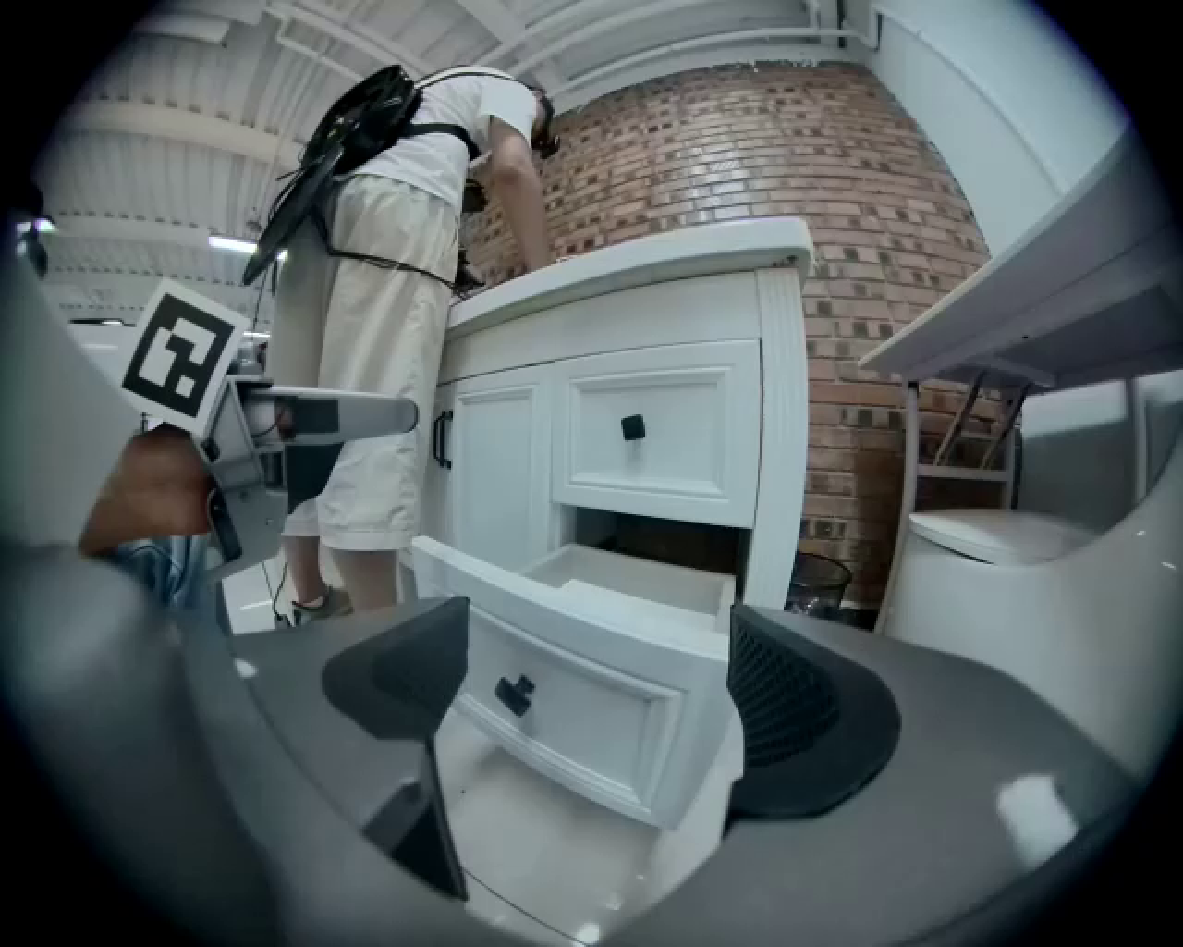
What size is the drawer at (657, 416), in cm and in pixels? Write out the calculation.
True span: about 21.5 cm
Endpoints: (657, 348), (657, 515)
Apparent span = 515 - 348 = 167 px
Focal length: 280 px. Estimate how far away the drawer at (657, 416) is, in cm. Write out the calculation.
Depth = focal length * true span / apparent span = 280 * 21.5 / 167 = 36.0 cm
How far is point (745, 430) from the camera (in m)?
0.30
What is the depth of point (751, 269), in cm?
27.0
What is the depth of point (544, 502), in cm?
43.8
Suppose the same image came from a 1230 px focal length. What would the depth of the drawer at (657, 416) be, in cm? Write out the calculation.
Depth = focal length * true span / apparent span = 1230 * 21.5 / 167 = 158.4 cm
